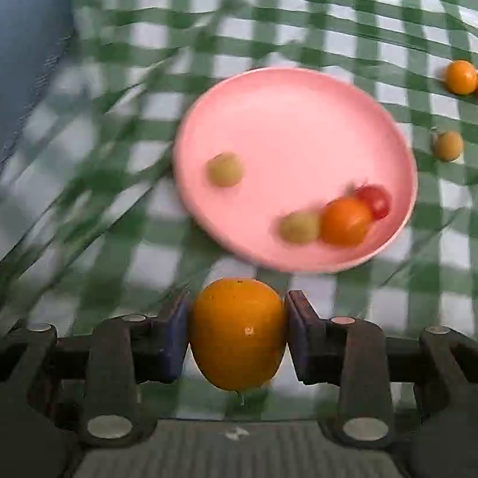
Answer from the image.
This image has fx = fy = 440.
### Using depth, how far is the orange tomato at (347,216) from the round orange citrus fruit at (237,317)?
20.0 cm

### Does the round pink plastic plate surpass 9.5 cm in width?
yes

### The round pink plastic plate and the round orange citrus fruit at (237,317): which of them is farther from the lens?
the round pink plastic plate

